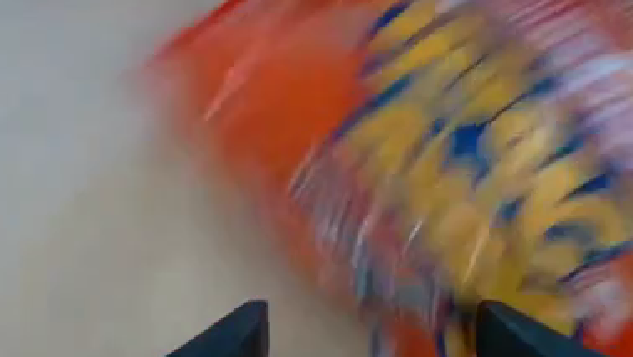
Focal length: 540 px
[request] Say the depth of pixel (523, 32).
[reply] 0.124 m
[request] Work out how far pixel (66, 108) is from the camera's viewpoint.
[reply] 0.163 m
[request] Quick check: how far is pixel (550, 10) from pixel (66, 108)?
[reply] 0.134 m
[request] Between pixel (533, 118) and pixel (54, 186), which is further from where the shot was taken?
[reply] Pixel (54, 186)
